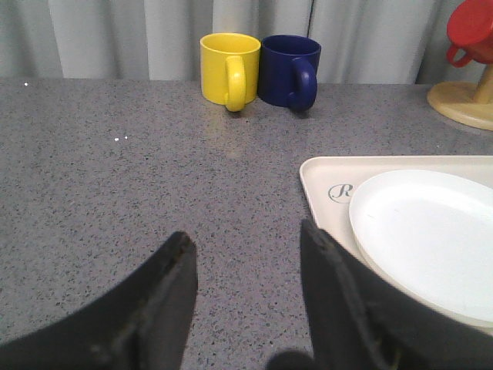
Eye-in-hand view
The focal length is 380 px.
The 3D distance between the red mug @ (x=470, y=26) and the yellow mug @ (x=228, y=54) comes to 311 mm.
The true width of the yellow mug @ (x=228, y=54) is 83 mm.
